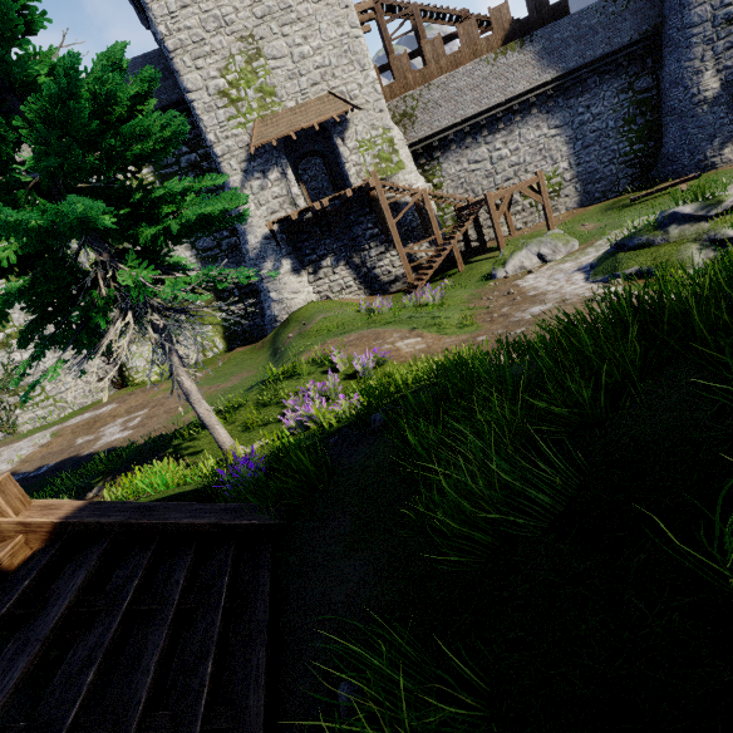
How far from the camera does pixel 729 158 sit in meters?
22.3

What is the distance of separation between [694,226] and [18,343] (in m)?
16.6

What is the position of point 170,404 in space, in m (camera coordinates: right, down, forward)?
(-9.37, 1.84, 19.00)

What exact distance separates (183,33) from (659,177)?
1088 inches

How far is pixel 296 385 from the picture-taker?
11242 millimetres

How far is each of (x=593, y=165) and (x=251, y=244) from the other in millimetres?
21512

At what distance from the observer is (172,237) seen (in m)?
7.52

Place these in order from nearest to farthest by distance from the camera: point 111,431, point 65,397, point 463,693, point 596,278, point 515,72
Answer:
point 463,693
point 596,278
point 111,431
point 515,72
point 65,397

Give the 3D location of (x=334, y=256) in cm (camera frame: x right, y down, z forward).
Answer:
(-192, -652, 2414)

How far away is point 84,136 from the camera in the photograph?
5.96m

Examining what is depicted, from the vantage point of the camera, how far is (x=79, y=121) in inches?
225

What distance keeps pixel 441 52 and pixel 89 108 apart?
25.1 metres

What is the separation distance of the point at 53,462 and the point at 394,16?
1170 inches

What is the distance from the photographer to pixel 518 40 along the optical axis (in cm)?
2336

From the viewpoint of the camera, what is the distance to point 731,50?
21.2 meters

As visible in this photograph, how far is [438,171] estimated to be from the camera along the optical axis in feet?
85.6

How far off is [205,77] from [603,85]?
73.5ft

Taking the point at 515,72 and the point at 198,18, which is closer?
the point at 198,18

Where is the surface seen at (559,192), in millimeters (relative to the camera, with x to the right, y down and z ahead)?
(12289, -11070, 26151)

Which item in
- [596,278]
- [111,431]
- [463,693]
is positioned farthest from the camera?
[111,431]

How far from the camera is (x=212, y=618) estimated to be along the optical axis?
3.22m

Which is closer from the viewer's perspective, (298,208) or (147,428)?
(147,428)

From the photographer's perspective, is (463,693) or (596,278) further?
(596,278)
